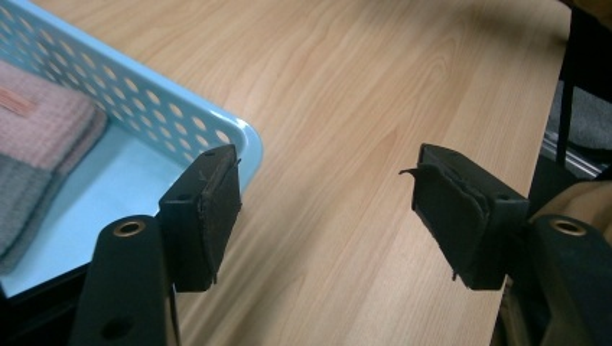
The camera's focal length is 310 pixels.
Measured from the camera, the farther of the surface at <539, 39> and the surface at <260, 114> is the surface at <539, 39>.
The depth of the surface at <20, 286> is 7.0 inches.
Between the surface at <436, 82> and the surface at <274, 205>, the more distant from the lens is the surface at <436, 82>.
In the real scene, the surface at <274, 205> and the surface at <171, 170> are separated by 3.0 inches, point to point.
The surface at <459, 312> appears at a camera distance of 8.1 inches.
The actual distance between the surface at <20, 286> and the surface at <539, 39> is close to 20.5 inches.
